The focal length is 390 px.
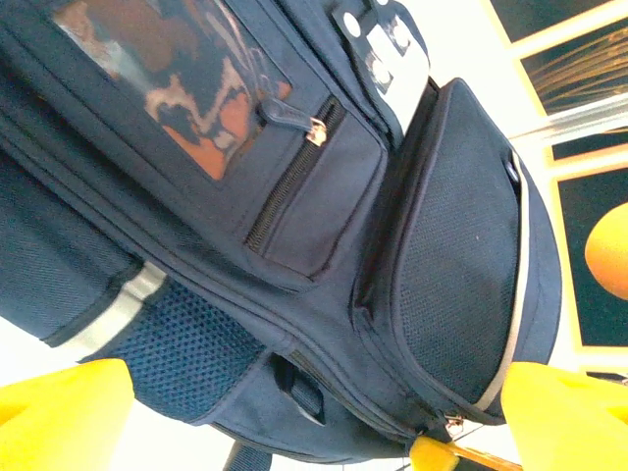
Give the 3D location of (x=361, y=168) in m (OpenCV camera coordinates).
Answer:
(0.028, -0.039, 0.218)

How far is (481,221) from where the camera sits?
0.789 ft

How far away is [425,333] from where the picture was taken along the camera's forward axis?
0.190 metres

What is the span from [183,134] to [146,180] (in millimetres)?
27

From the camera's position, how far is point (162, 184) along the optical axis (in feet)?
0.467

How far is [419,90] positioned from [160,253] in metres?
0.217

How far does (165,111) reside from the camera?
15.1cm

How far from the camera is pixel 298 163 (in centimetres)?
19.1

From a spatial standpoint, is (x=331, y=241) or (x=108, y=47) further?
(x=331, y=241)

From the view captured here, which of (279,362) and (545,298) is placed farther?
(545,298)

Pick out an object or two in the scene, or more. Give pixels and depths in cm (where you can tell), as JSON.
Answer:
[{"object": "clear window panel", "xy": [186, 78]}, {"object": "mesh side pocket", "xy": [186, 343]}, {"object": "zippered pocket", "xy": [304, 196], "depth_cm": 18.8}]

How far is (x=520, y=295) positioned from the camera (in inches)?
9.90

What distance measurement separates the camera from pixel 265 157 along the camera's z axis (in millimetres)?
180

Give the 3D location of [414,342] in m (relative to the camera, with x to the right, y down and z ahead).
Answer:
(0.049, 0.050, 0.185)

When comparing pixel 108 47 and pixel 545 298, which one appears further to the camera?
pixel 545 298

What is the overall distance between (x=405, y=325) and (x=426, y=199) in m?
0.071

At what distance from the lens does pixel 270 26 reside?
198mm

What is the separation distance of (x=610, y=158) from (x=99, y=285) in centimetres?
84.9
